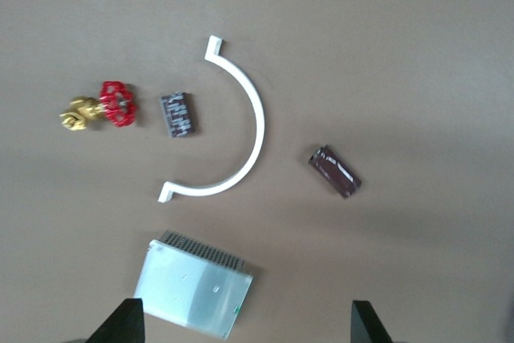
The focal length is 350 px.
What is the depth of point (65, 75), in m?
0.41
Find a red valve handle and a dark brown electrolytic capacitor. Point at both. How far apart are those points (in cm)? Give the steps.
Red valve handle: at (115, 97), depth: about 37.6 cm
Dark brown electrolytic capacitor: at (324, 159), depth: about 41.0 cm
Difference in the image plane: about 23.7 cm
Depth difference = 41.0 - 37.6 = 3.4 cm
Total distance = sqrt(difference in the image plane^2 + depth difference^2) = sqrt(23.7^2 + 3.4^2) = 23.9 cm
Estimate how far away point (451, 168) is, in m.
0.42
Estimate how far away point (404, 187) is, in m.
0.43
